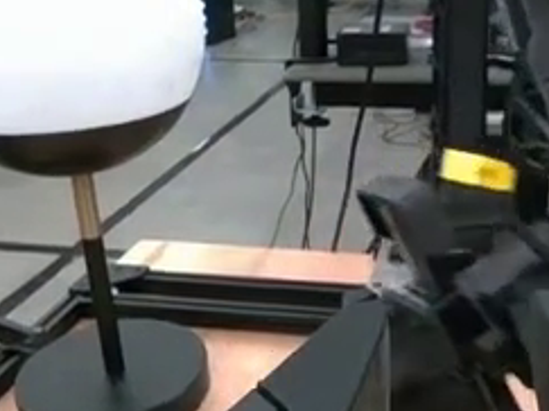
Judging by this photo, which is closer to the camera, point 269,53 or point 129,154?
point 129,154

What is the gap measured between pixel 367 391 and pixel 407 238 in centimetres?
25.6

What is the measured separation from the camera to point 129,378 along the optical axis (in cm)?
62.9

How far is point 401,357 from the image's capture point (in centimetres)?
35.2

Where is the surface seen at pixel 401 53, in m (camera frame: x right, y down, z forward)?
(0.206, -0.247, 1.162)

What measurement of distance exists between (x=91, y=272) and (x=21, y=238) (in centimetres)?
274.3

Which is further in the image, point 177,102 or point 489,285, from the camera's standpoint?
point 177,102

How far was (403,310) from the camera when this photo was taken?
354mm

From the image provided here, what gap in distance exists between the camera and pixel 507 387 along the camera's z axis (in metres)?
0.358

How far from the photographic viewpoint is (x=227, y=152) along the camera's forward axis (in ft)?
13.221

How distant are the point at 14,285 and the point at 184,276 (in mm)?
2182

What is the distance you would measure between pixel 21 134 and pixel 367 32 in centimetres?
80.4

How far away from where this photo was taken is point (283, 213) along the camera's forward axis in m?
3.206

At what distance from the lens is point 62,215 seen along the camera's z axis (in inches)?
134.89

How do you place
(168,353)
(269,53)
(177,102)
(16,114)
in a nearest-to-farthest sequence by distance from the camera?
(16,114)
(177,102)
(168,353)
(269,53)

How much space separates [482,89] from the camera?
0.586m

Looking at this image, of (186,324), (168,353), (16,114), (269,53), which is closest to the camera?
(16,114)

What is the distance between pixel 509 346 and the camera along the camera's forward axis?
0.341 m

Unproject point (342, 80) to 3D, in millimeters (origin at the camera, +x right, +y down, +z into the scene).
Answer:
(112, -203, 1175)

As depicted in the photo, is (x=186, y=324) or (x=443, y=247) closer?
(x=443, y=247)

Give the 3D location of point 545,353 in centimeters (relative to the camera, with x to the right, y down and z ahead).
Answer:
(3.6, 2.0, 9.3)

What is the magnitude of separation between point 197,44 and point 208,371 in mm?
284

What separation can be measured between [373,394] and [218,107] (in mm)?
4843
